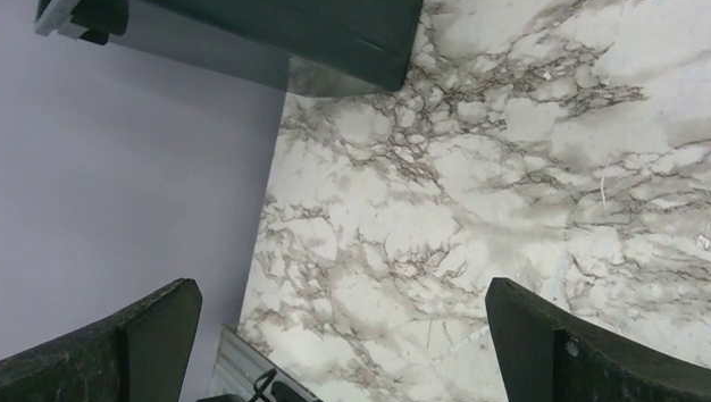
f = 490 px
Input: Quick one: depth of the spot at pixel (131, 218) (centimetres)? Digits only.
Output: 72.2
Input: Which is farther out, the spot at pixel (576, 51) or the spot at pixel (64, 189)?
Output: spot at pixel (64, 189)
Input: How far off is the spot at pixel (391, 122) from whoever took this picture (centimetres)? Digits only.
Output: 59.3
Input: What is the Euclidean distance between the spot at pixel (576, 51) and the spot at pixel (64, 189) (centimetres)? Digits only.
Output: 63.9
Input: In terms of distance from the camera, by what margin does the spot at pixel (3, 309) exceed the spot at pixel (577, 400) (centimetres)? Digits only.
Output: 55.5
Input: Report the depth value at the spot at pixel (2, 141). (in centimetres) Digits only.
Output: 61.8
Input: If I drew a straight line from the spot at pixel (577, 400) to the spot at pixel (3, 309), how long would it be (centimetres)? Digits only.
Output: 75.6
